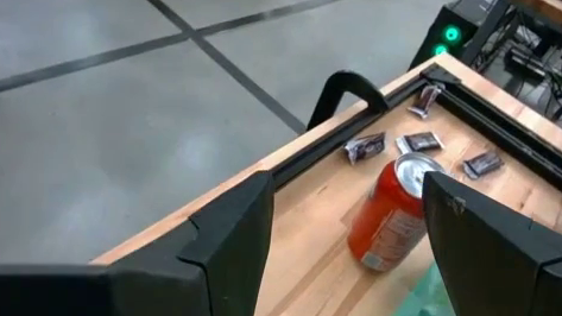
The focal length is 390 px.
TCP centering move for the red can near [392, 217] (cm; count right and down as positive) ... +5.6, +13.9
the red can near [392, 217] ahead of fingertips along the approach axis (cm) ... 19.6
